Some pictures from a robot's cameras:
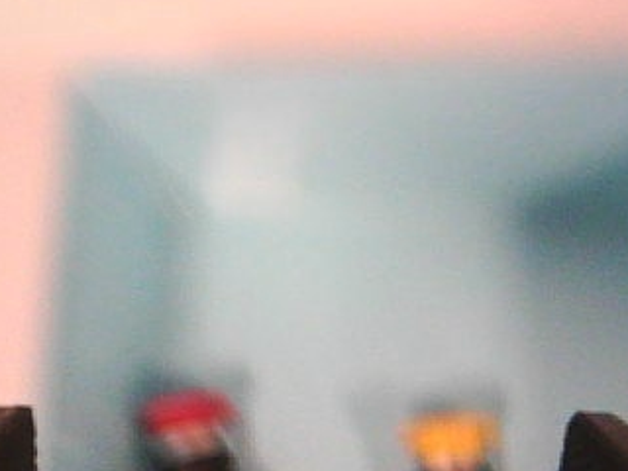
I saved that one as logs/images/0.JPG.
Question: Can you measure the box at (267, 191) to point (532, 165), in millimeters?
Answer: about 109 mm

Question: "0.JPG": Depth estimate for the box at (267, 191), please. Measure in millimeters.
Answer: about 403 mm

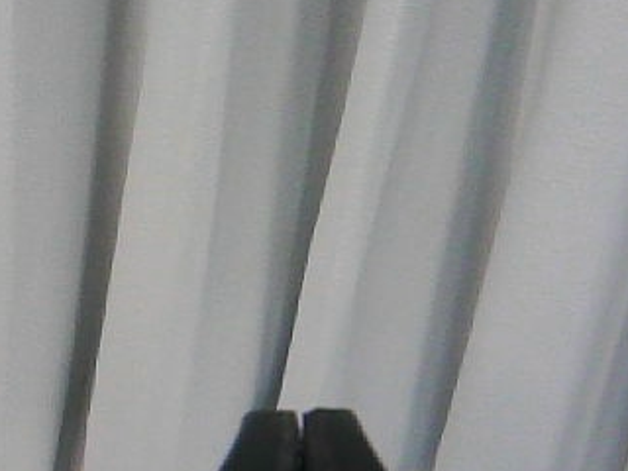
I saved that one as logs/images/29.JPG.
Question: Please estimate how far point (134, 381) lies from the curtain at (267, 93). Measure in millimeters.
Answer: about 222 mm

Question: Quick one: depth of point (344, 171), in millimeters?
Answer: about 578 mm

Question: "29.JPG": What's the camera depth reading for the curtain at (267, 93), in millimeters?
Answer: about 575 mm

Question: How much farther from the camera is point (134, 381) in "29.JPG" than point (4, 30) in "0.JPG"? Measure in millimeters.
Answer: 207 mm

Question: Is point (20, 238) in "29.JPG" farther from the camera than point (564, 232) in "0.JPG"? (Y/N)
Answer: Y

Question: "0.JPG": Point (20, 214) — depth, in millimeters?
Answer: about 419 mm

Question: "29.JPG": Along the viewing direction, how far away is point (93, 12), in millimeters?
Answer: about 582 mm

